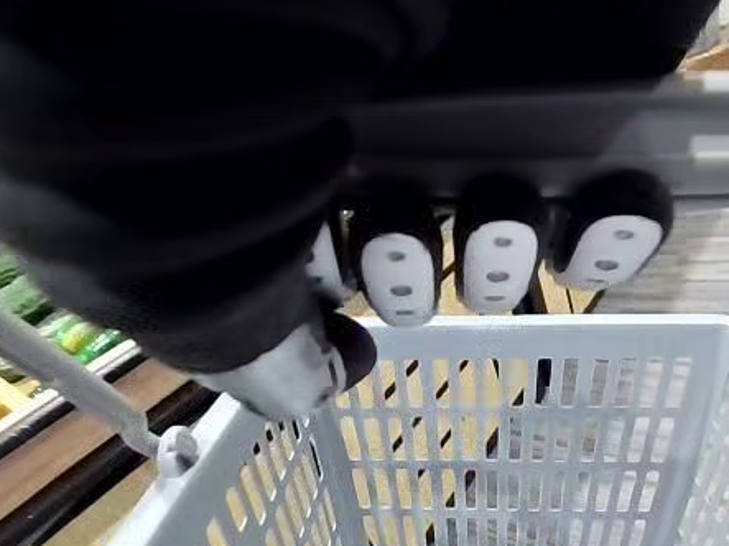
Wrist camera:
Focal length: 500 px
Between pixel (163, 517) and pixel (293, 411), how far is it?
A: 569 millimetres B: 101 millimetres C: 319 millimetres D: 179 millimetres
B: 101 millimetres
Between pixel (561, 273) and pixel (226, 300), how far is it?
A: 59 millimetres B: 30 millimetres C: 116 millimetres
A: 59 millimetres
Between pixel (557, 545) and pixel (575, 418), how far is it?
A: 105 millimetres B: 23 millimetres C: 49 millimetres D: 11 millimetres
A: 105 millimetres
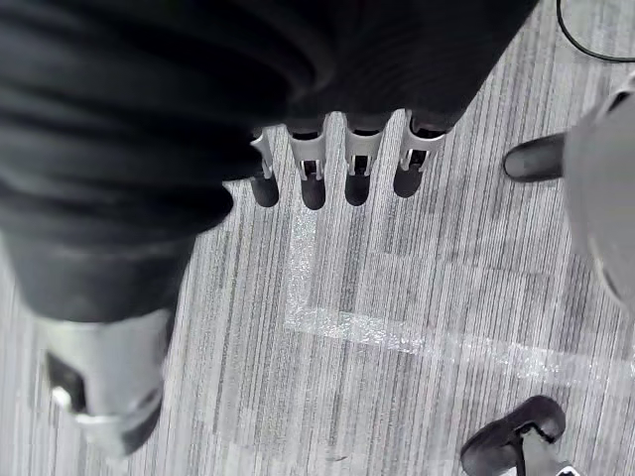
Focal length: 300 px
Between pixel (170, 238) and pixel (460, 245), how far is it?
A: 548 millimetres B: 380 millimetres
A: 548 millimetres
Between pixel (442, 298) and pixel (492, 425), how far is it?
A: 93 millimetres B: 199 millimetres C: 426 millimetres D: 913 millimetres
B: 199 millimetres
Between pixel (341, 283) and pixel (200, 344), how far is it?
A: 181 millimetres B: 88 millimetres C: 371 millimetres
C: 371 millimetres
